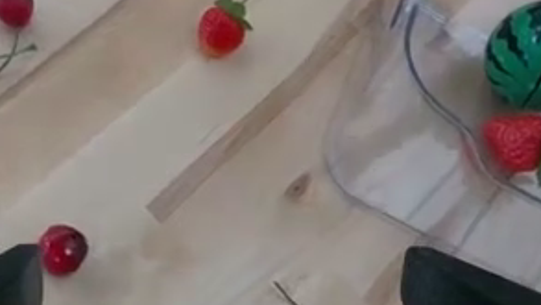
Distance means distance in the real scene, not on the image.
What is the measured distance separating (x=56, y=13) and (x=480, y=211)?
259mm

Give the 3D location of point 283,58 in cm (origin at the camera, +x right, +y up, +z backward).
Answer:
(0.6, 5.4, -35.3)

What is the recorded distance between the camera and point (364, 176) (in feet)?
1.113

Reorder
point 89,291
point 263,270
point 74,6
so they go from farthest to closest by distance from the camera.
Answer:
point 74,6 > point 263,270 > point 89,291

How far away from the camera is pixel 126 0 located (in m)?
0.334

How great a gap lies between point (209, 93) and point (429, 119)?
131 millimetres

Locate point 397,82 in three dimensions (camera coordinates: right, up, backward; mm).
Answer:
(73, 41, -372)

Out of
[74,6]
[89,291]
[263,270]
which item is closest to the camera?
[89,291]

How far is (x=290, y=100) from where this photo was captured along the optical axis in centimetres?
34.3

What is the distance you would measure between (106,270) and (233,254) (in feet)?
0.208

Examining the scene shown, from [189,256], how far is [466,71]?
0.700 ft

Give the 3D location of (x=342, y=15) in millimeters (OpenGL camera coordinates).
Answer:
(42, 83, -379)

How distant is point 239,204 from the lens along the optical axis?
12.13 inches

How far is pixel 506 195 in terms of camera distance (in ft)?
1.194

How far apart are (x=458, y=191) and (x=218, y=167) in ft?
0.453

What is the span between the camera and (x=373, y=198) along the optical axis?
33.5cm

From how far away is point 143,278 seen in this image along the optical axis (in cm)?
27.7

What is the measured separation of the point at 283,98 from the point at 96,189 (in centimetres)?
11.8

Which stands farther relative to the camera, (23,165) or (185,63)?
(185,63)

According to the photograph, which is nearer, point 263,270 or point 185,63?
point 263,270

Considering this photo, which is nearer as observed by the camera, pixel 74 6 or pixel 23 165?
pixel 23 165

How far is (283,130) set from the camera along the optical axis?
13.14 inches

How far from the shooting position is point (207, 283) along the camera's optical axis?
0.287 metres
